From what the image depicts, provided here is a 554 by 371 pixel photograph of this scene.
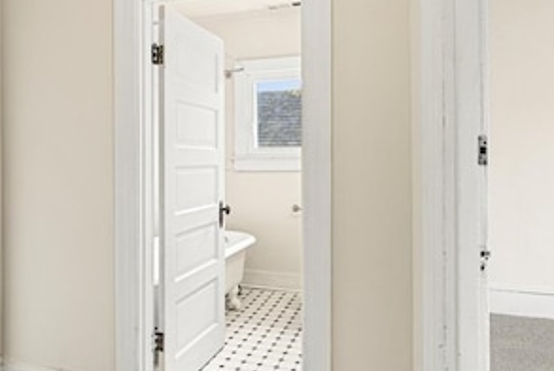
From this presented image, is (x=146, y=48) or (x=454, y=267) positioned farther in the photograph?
(x=146, y=48)

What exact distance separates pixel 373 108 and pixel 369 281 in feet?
2.08

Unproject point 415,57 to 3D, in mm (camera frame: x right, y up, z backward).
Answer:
(460, 441, -1657)

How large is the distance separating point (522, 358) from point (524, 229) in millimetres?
1150

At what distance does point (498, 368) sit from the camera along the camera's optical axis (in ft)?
9.38

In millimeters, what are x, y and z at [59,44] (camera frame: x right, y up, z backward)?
(-1046, 677, -2174)

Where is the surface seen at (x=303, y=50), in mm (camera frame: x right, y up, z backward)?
(93, 531, -1849)

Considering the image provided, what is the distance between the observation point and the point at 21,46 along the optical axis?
7.31 ft

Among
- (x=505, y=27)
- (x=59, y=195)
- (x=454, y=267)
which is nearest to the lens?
(x=454, y=267)

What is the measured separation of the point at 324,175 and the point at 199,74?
3.90 ft

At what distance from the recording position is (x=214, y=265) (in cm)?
291

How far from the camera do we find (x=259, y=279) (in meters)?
4.48

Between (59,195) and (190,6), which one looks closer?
(59,195)

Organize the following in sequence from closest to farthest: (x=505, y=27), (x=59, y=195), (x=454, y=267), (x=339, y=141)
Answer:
(x=454, y=267) < (x=339, y=141) < (x=59, y=195) < (x=505, y=27)

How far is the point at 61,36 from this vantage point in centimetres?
217

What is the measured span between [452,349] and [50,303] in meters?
1.79

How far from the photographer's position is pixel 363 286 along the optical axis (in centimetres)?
185

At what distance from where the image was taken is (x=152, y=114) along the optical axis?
216 cm

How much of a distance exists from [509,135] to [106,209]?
120 inches

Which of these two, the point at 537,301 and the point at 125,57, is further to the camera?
the point at 537,301

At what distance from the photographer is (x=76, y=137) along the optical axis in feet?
7.15

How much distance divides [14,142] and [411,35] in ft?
6.23

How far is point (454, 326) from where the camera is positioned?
1.50m
